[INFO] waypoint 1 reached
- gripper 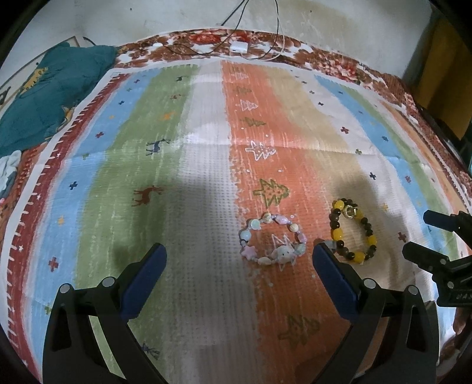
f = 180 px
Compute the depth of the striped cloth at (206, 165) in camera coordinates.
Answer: 21 cm
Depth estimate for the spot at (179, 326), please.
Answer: 11 cm
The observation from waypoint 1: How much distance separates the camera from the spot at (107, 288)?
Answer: 6 cm
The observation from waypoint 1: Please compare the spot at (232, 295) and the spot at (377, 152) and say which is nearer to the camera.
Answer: the spot at (232, 295)
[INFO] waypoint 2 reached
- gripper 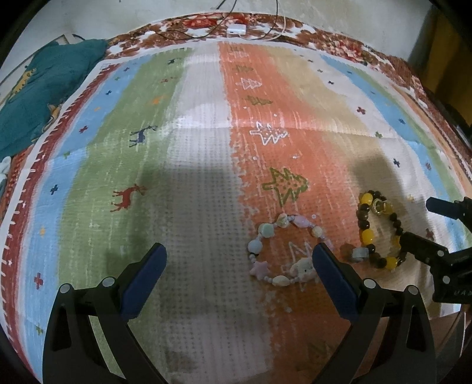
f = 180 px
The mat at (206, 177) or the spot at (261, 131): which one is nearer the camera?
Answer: the mat at (206, 177)
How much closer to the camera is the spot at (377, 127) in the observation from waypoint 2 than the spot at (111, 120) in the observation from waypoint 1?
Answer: 3 cm
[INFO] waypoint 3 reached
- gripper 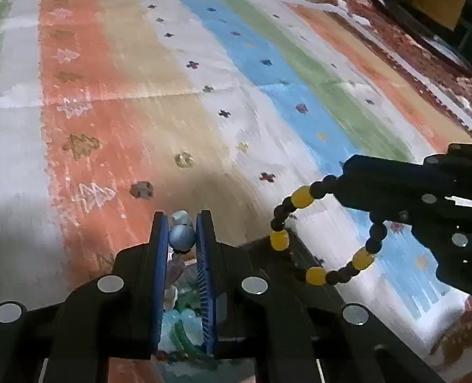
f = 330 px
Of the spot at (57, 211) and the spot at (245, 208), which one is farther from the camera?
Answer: the spot at (245, 208)
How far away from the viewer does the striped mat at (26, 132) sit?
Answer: 31 cm
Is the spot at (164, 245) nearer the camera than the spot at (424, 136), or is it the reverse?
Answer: the spot at (164, 245)
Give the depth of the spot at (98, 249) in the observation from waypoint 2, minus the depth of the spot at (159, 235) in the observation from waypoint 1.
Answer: -5 cm
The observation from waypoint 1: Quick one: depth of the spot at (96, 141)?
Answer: 23 cm
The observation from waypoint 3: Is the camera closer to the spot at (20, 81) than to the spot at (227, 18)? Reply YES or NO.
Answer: YES
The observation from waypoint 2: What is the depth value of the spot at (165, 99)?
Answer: 22 cm
